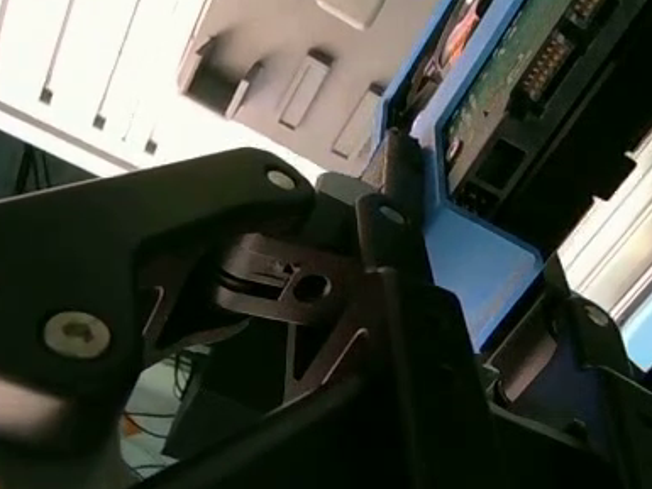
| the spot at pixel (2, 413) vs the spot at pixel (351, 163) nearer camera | the spot at pixel (2, 413) |
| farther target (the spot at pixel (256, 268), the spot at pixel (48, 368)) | the spot at pixel (256, 268) |
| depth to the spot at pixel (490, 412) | 3.3in |
